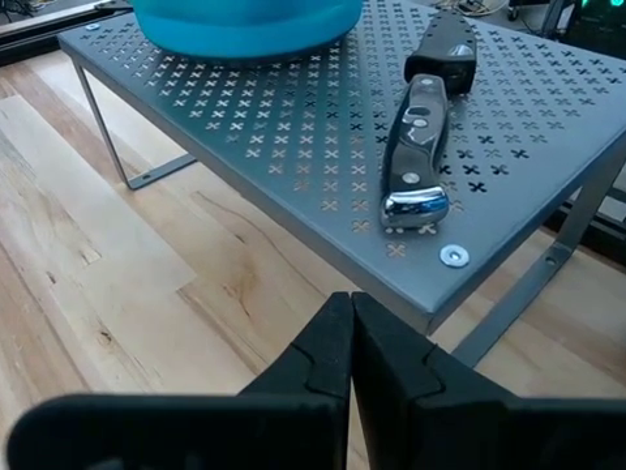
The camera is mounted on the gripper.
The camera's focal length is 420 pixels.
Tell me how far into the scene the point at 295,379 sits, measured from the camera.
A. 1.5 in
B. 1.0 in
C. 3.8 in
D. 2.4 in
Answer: D.
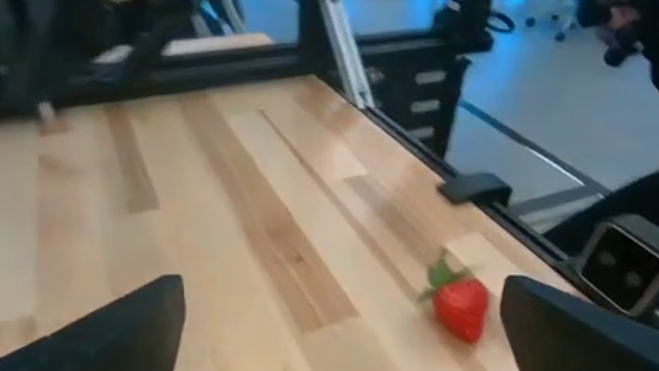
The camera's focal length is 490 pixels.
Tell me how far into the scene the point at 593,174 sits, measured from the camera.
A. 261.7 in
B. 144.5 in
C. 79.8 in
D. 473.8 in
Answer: C.
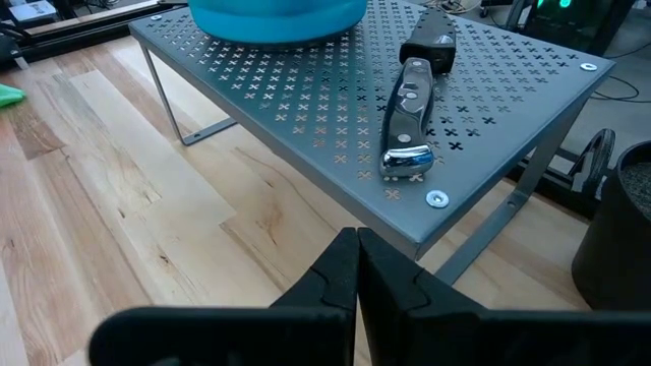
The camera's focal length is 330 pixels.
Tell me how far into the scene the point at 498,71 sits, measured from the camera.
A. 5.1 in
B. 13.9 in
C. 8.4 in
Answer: C.
